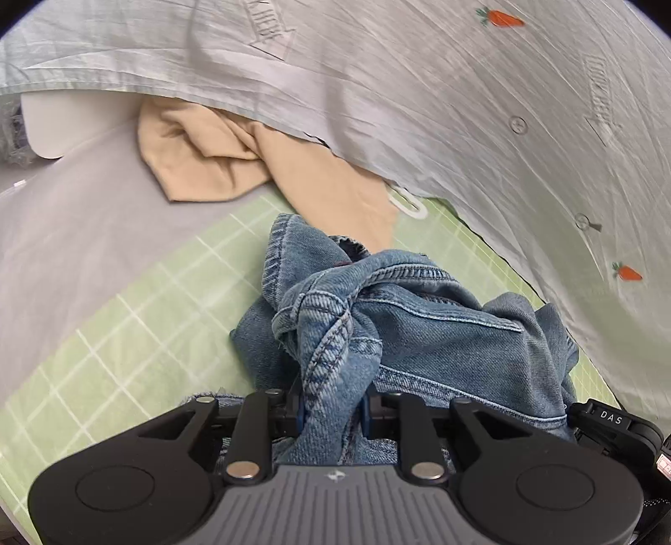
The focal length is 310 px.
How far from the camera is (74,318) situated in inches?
7.91

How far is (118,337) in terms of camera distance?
0.214 metres

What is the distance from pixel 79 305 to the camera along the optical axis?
0.681ft

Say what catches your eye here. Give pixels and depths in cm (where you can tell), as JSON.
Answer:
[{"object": "green checked sheet", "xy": [126, 319], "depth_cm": 22.5}, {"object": "beige garment", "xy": [201, 159], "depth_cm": 31.5}, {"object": "crumpled blue denim garment", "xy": [420, 331]}]

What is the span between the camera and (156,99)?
30.2 centimetres

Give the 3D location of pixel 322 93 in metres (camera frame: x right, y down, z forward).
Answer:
(-0.021, -0.299, 0.371)

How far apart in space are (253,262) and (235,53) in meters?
0.289

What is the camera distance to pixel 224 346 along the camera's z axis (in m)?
0.253

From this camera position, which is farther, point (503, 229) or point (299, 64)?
point (503, 229)

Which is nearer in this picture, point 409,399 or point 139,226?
point 409,399

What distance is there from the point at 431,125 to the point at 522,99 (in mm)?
153

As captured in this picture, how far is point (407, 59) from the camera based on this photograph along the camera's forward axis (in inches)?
13.24

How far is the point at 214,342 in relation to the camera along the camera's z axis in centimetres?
25.0

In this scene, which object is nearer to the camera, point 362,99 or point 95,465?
point 95,465

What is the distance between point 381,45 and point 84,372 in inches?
20.13

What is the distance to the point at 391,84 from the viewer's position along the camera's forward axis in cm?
36.7

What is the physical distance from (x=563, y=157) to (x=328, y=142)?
364 mm

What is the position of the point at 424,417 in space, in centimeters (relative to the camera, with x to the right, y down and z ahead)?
(2.5, 3.3, 8.5)
